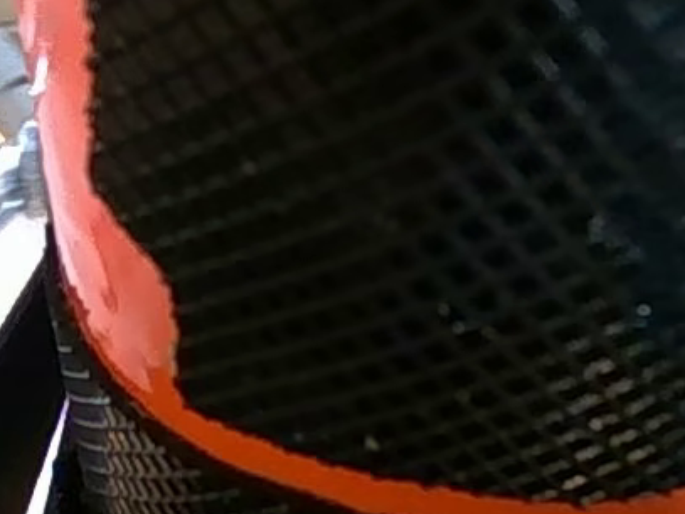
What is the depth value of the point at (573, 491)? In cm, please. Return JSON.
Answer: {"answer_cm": 6.5}
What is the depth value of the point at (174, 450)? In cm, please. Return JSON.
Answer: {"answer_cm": 7.0}
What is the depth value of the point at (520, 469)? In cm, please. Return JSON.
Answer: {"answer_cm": 6.4}
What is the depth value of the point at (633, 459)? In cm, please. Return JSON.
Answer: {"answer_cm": 6.4}
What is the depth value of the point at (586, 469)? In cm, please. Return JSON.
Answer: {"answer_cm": 6.4}
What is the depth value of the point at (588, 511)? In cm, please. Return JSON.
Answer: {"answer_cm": 6.6}
